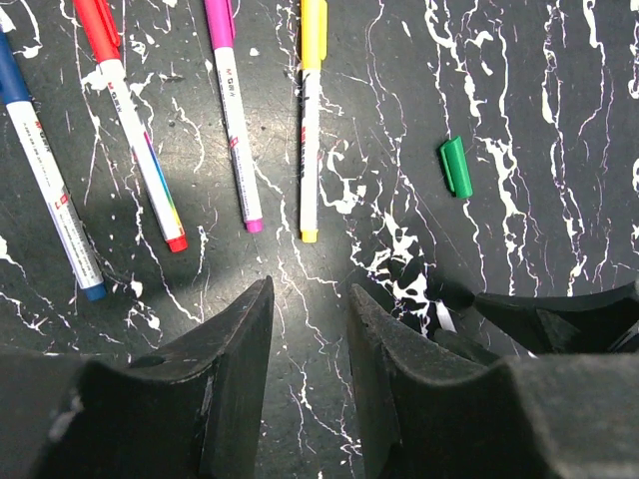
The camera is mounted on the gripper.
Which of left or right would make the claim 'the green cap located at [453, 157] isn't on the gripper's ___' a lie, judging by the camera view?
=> right
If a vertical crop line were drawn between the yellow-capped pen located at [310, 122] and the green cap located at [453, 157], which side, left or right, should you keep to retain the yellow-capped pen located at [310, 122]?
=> left
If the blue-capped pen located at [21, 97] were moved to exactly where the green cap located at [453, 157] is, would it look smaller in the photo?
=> yes
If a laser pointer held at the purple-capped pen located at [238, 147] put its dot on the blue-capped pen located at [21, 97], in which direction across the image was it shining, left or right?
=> left
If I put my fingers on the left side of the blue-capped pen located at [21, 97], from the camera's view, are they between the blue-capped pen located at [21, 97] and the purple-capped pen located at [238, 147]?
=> no
